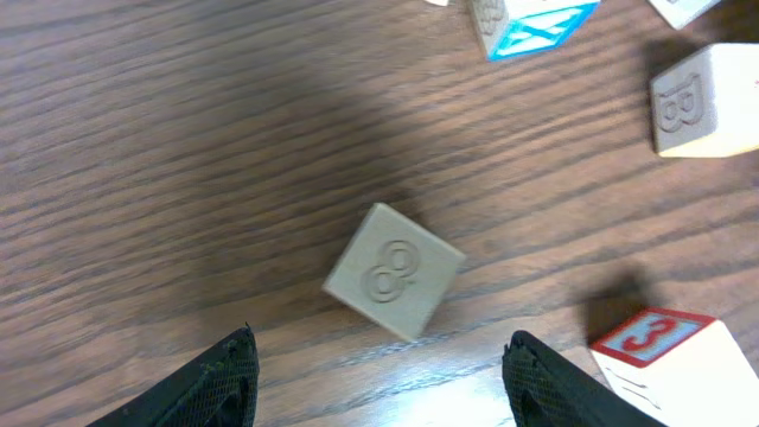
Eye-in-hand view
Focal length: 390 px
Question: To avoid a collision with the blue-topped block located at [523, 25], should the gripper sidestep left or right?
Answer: left

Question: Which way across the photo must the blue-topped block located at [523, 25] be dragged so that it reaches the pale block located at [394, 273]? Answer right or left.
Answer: left

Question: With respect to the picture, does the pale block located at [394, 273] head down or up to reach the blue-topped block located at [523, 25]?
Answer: up

